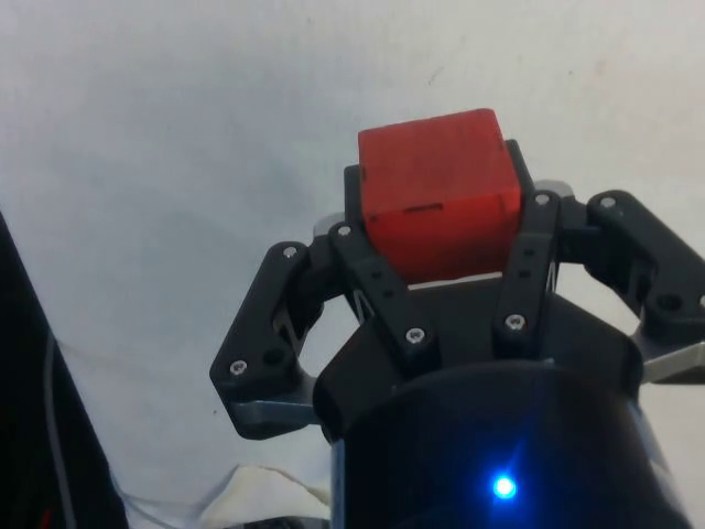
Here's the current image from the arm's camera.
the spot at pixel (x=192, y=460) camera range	70 cm
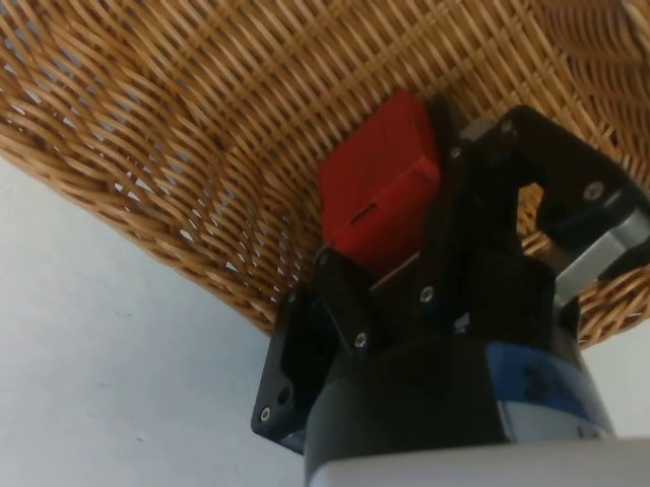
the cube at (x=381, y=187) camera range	22 cm
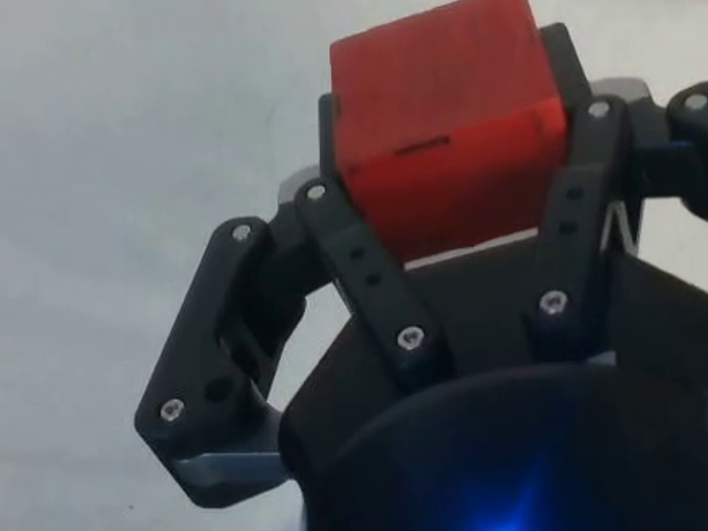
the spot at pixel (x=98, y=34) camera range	47 cm
